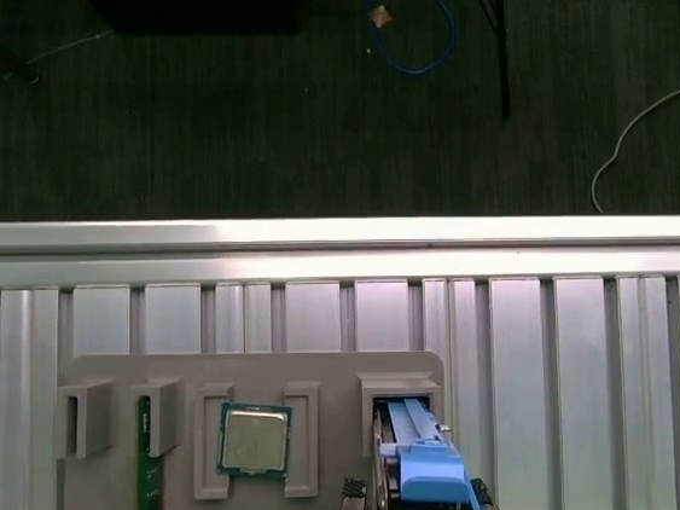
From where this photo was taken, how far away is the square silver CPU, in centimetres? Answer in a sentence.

The distance between the lens and the square silver CPU is 24.6cm.

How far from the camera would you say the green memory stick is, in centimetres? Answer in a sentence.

From the lens, the green memory stick is about 23.7cm away.

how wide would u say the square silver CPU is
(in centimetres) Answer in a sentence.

To fit around the square silver CPU, the fingers should spread 3.6cm.

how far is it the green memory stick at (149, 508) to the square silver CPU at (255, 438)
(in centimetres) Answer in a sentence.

The direct distance between the green memory stick and the square silver CPU works out to 6.2cm.

